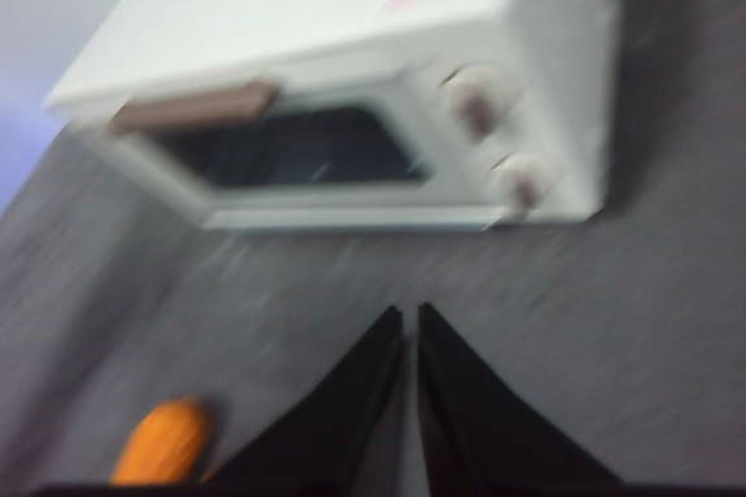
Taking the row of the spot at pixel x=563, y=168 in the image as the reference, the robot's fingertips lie below it.
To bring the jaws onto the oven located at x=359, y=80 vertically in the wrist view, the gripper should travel 0.8 cm up.
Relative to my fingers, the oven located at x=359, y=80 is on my left.
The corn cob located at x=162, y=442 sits 41.7 cm from the camera.
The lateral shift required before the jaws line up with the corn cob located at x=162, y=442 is 17.2 cm to the left.
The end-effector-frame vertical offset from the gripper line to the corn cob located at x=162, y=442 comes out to 25.1 cm down.
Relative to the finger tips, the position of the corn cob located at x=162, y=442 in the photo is lower.
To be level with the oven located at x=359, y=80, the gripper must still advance 21.3 cm.
